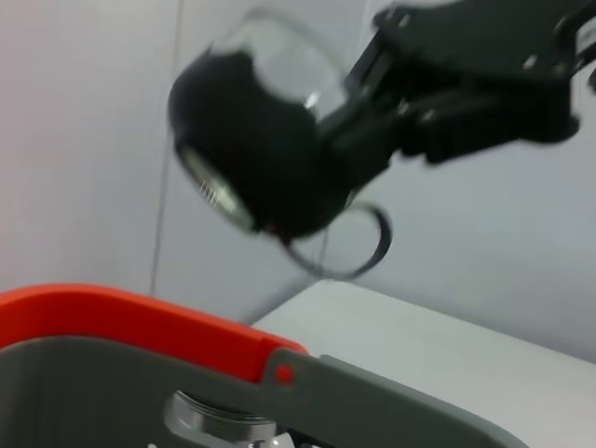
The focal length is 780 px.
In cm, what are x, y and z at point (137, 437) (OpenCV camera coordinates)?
(-8.1, 10.7, 39.3)

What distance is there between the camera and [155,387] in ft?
1.262

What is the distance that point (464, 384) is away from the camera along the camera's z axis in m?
0.765

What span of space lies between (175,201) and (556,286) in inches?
18.94

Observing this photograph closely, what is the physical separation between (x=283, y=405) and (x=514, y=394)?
0.463m

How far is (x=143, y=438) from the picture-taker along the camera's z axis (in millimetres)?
392

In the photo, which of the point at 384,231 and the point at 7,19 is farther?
the point at 384,231

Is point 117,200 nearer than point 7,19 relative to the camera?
No

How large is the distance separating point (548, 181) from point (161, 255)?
45.6 cm

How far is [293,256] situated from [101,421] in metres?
0.521

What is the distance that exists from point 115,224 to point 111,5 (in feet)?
0.496

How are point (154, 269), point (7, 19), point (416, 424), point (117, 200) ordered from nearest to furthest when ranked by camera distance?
1. point (416, 424)
2. point (7, 19)
3. point (117, 200)
4. point (154, 269)

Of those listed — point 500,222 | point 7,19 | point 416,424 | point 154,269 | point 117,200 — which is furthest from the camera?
point 500,222

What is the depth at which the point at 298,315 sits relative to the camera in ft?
2.803

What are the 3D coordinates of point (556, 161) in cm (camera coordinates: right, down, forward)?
(28.1, -6.7, 84.8)

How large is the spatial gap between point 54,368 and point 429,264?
24.39 inches

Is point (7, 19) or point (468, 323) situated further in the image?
point (468, 323)

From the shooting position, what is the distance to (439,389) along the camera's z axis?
748mm

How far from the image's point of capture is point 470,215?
902 mm

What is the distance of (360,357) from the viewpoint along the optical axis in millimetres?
782

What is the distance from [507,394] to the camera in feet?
2.491

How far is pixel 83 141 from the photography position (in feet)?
1.602

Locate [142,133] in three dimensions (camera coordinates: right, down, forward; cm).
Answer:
(-10.8, -6.3, 54.4)
